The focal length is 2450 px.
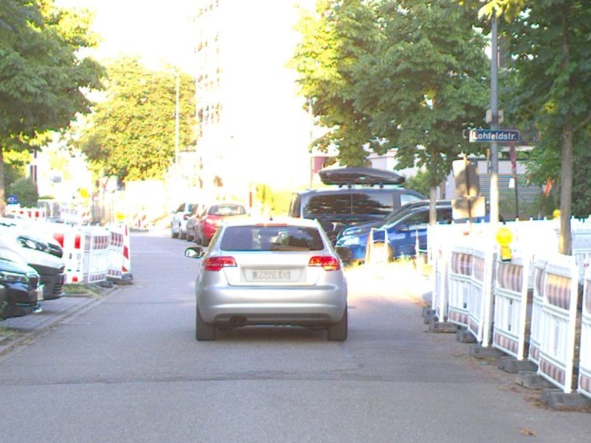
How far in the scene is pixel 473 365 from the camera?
23.0 metres

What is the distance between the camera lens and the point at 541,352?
911 inches

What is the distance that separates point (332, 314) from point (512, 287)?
253cm

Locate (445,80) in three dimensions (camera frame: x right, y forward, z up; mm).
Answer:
(3508, 57280, 3280)

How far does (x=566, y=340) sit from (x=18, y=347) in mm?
7408

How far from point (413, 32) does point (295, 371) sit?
119ft

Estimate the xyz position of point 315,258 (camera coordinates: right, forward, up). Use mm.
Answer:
(224, 27019, -409)

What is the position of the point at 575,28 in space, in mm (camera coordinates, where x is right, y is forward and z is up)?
(4579, 39845, 3125)

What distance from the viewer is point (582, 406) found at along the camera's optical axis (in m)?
18.6

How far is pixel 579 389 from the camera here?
18949 mm

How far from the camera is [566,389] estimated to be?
20413 mm

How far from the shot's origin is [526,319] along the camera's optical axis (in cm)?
2465

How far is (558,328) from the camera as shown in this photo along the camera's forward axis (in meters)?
23.0

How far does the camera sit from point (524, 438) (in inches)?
627

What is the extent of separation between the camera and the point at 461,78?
57.1 meters
